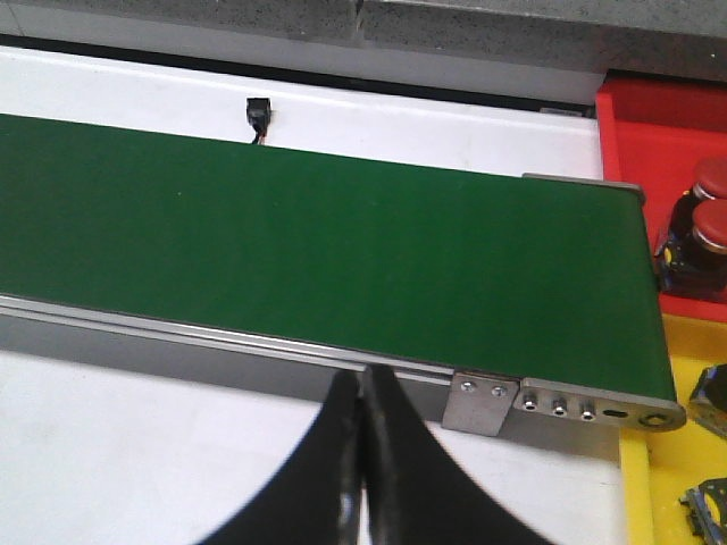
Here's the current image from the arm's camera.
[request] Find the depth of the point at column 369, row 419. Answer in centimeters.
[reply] Approximately 9 centimeters
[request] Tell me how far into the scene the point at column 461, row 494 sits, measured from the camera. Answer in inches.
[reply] Approximately 3 inches
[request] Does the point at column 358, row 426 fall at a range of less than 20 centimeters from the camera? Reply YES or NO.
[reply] YES
